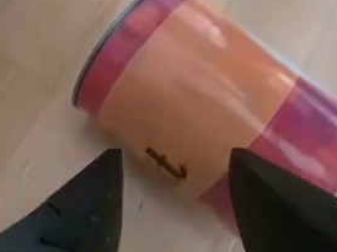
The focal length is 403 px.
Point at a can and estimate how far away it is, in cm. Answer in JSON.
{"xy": [224, 111], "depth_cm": 12.3}
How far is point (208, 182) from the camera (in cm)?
13.2
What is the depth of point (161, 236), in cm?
16.9
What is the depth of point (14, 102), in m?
0.182
